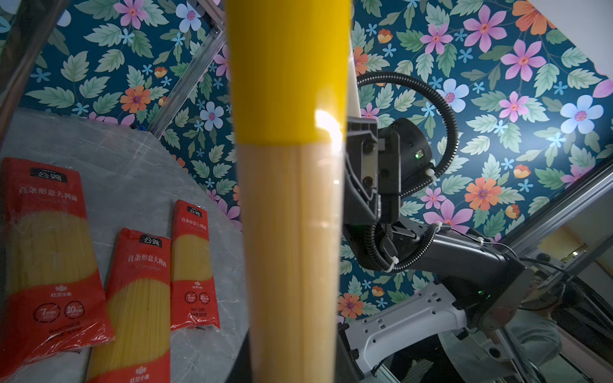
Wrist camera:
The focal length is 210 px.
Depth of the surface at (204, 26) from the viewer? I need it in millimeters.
627 mm
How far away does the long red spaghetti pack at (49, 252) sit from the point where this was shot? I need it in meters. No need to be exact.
0.27 m
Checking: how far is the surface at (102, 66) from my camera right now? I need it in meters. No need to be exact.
0.50 m
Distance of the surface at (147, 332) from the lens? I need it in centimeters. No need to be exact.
29 cm
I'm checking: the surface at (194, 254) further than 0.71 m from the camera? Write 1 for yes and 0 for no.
0
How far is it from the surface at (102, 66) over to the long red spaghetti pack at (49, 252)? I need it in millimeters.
441 mm
